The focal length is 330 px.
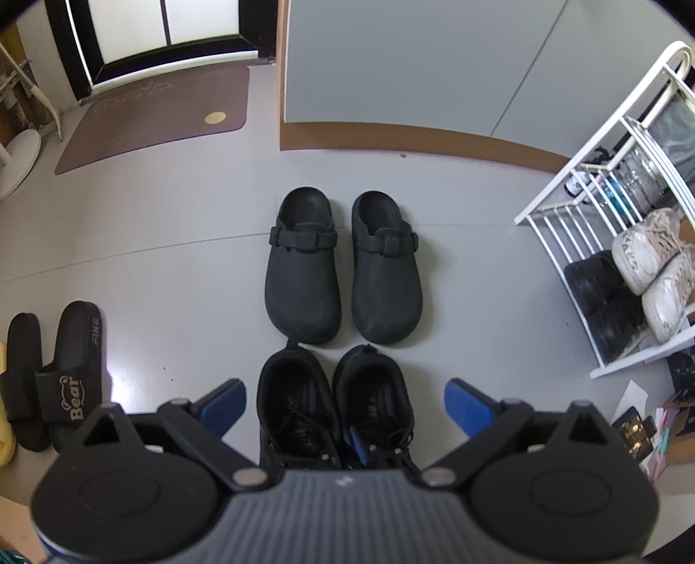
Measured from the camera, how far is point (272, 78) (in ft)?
2.541

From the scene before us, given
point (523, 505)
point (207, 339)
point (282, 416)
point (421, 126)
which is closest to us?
point (523, 505)

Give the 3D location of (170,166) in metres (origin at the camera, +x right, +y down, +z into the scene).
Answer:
(-0.397, -0.318, 0.603)

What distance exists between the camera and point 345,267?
22.10 inches

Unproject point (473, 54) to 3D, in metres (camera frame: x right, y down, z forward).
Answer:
(0.245, -0.478, 0.430)

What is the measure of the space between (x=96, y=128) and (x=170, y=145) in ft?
1.145

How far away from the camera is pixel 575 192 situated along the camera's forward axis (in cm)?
75.8

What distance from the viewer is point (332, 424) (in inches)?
15.21

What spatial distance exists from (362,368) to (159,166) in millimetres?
631

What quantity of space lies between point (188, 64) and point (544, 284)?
4.024 feet

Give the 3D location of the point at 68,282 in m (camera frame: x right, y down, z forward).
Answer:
(-0.562, -0.049, 0.472)

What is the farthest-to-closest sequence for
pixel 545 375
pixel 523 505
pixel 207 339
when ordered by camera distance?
pixel 545 375
pixel 207 339
pixel 523 505

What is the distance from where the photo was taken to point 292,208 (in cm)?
55.9

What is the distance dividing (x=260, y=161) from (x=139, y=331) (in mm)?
430

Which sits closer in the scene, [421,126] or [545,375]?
[545,375]

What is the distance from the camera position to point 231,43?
0.718 metres

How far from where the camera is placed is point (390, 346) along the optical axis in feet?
1.717

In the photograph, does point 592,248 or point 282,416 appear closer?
point 282,416

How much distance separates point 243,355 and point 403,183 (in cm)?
48.9

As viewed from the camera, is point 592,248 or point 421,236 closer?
point 421,236

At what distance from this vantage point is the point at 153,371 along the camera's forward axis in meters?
0.449

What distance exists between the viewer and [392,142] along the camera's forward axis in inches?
26.45

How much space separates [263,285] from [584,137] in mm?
941
